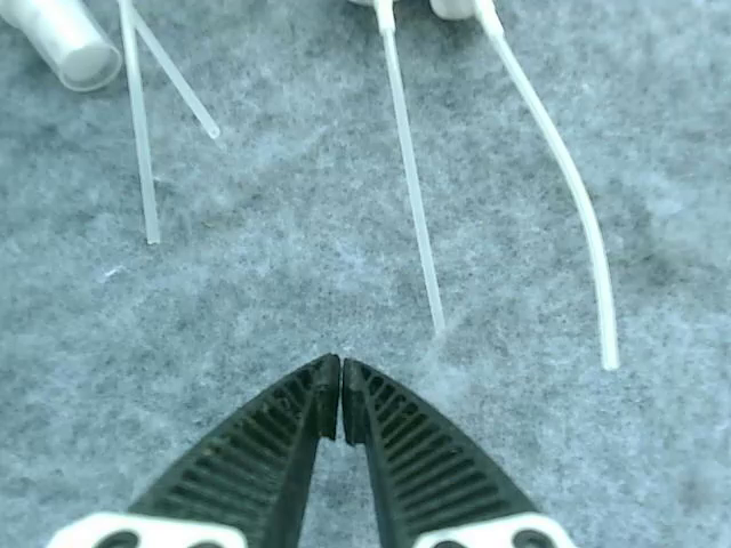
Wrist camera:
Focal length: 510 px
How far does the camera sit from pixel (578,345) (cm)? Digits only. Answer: 13.6
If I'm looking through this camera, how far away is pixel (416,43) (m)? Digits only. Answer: 0.149
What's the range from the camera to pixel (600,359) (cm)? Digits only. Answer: 13.5
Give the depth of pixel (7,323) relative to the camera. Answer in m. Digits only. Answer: 0.138
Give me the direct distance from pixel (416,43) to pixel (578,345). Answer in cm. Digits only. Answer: 9.6
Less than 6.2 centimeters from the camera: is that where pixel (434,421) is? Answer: No
